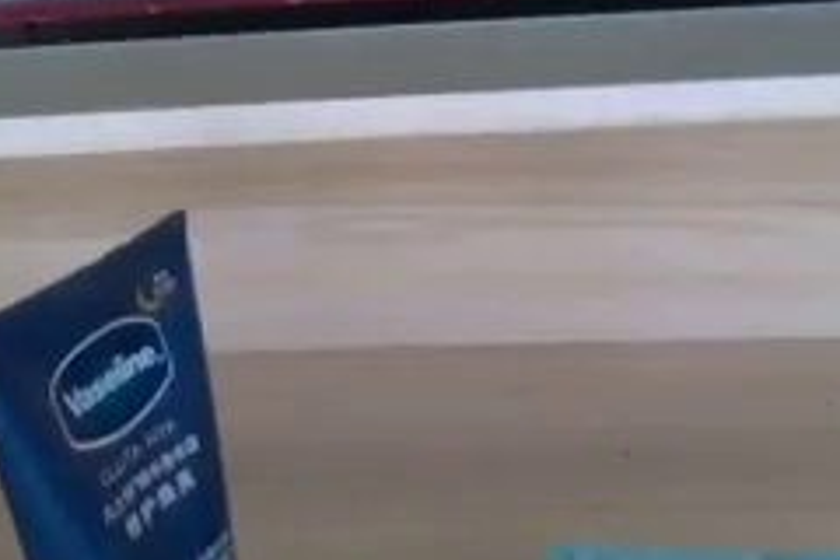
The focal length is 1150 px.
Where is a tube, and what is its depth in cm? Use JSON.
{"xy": [96, 407], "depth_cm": 28.3}
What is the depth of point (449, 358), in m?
0.626
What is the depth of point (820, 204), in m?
0.572
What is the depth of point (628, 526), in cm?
49.4
